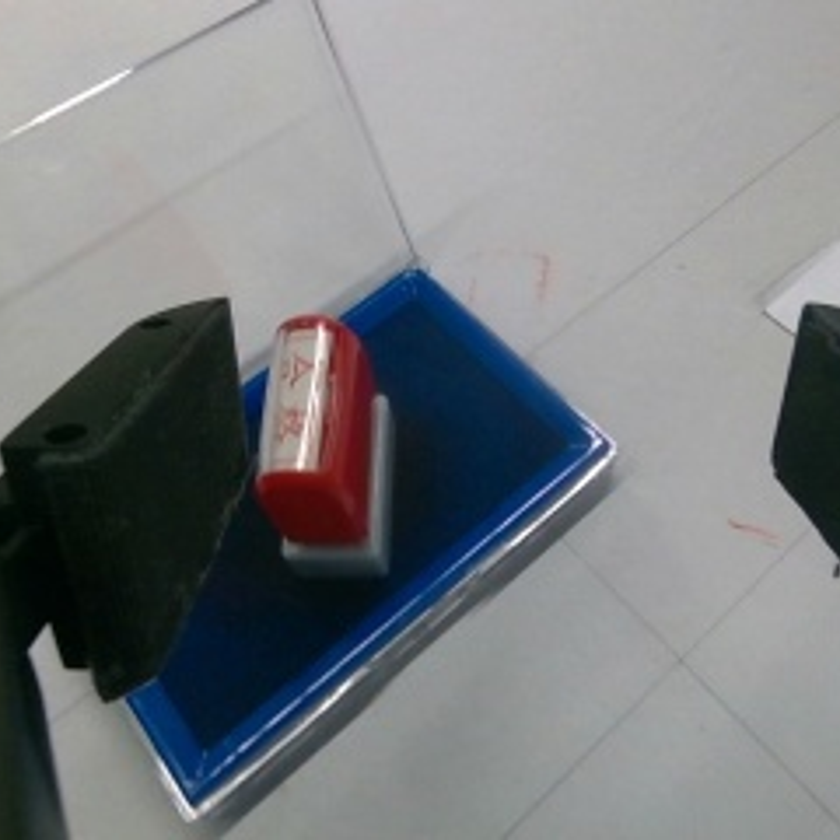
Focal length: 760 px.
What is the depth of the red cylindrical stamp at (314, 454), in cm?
16.6
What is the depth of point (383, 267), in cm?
25.3
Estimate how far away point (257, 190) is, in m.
0.219
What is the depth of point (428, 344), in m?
0.222
